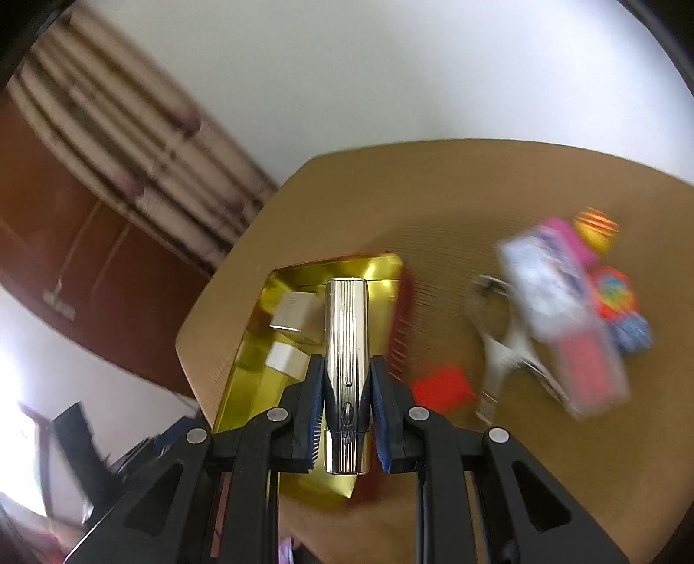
the tray at (x=256, y=373) ↔ the ribbed silver metal case at (x=347, y=329) distance	10 inches
the ribbed silver metal case depth from viewpoint	4 inches
